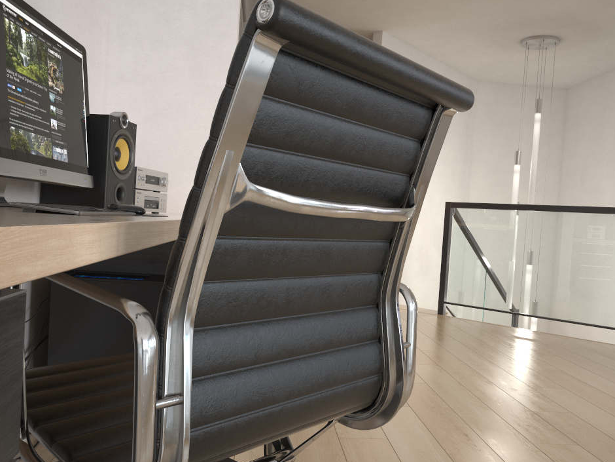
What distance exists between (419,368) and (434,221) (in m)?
3.98

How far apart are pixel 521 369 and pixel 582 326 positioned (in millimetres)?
4234

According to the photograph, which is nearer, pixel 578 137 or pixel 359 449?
pixel 359 449

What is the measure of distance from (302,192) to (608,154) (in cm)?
687

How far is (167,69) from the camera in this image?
2.77m

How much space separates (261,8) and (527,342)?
398cm

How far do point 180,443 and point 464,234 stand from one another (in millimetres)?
4653

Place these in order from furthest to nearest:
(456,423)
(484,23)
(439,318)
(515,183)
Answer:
(515,183)
(484,23)
(439,318)
(456,423)

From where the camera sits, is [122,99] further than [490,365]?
No

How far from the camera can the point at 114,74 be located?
2747mm

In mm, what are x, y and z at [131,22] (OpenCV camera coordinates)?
(-829, -979, 2746)

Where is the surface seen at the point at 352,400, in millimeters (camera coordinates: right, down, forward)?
(75, 279, 951)

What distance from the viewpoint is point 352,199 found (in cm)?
86

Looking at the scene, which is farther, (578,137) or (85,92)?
(578,137)

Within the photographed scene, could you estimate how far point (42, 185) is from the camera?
201 centimetres

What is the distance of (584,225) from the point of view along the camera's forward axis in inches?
174

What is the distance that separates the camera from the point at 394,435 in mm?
2111

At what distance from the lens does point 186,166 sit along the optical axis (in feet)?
9.13

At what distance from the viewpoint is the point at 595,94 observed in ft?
23.0

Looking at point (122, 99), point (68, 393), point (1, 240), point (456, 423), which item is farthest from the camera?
point (122, 99)

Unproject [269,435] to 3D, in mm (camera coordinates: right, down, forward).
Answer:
(-53, 286, 810)

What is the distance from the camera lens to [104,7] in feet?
8.72

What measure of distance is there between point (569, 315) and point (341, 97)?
14.0 feet
